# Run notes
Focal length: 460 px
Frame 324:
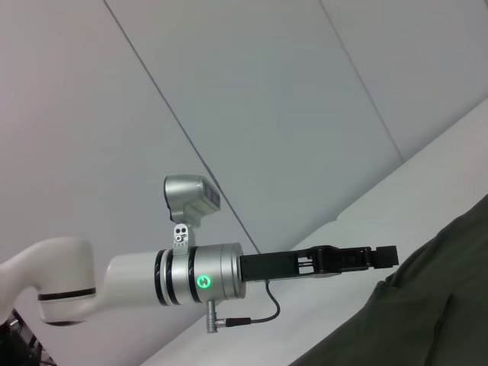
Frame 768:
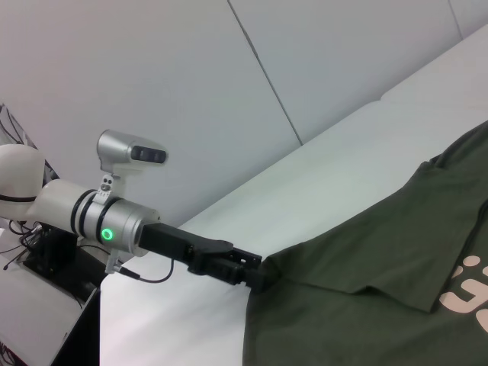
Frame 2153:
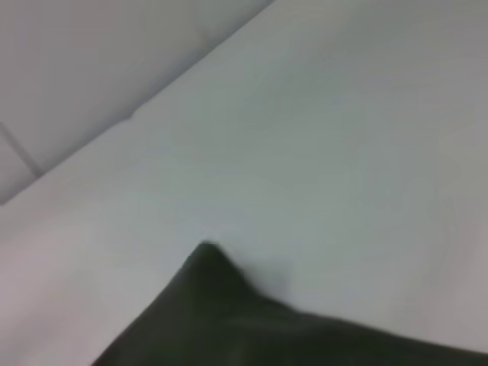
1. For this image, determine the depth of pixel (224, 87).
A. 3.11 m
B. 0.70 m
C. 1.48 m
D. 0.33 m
B
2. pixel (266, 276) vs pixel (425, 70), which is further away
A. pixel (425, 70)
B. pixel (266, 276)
A
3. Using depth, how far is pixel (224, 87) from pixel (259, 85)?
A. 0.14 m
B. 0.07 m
B
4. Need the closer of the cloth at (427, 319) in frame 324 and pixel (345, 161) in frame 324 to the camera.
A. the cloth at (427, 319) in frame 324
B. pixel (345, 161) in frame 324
A
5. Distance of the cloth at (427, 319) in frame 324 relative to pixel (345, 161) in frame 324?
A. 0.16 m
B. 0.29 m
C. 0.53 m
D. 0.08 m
C
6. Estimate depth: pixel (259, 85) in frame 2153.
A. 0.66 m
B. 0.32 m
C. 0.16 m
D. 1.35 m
A
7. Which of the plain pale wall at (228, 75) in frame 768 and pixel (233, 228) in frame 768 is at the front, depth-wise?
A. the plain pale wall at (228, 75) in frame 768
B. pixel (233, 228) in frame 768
B
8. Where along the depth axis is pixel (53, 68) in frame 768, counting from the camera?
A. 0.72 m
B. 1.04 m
A
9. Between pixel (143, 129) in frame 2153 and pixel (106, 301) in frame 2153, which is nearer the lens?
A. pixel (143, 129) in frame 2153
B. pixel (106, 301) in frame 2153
B
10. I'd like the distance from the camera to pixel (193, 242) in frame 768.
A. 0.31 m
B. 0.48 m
B
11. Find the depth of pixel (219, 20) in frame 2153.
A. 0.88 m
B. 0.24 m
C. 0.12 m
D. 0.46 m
A
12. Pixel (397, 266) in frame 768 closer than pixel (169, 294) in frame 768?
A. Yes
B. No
A
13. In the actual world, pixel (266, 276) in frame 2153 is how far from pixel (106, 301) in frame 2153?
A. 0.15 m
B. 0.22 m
A
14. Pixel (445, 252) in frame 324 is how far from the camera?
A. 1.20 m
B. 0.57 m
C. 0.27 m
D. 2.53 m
B
